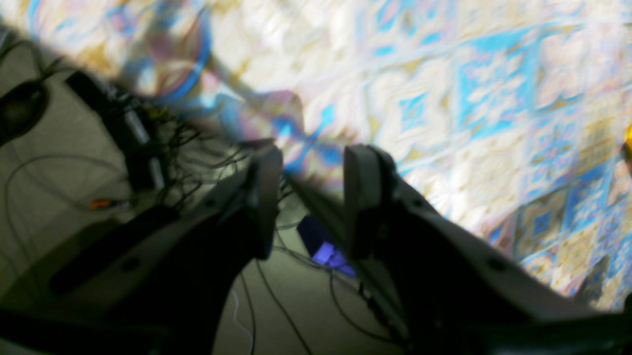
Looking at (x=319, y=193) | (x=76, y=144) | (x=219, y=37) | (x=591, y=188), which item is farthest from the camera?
(x=76, y=144)

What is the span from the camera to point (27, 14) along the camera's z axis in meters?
0.126

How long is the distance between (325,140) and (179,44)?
10.6 centimetres

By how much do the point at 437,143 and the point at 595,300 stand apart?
0.496 metres

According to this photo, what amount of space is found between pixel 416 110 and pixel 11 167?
3.245 feet

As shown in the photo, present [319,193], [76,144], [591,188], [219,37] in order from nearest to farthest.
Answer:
[219,37] → [319,193] → [591,188] → [76,144]

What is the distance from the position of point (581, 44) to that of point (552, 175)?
0.454ft

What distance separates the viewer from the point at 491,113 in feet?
0.808

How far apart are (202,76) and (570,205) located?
43.9cm

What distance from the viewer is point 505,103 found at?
9.80 inches

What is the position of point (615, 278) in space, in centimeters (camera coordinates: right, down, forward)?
(51.3, 17.2, 45.6)

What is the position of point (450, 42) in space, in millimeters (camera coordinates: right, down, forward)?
(101, -108, 209)

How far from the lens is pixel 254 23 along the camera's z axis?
0.158 metres

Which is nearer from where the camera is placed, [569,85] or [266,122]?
[266,122]

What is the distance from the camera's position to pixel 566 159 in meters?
0.306

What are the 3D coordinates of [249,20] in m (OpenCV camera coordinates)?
(-0.042, -0.094, 0.156)

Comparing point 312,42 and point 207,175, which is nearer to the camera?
point 312,42

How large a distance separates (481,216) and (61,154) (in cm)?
96.0

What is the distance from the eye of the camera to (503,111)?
9.88 inches

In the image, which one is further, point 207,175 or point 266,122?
point 207,175

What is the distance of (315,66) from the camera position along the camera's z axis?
0.582ft

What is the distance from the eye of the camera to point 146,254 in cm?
6.4

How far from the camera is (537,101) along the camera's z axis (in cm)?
26.3
